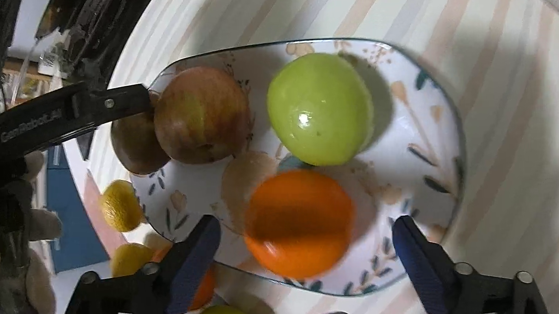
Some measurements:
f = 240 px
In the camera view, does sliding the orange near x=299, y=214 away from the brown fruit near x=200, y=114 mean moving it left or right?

right

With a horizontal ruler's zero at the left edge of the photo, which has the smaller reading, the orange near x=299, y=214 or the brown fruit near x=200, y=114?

the brown fruit

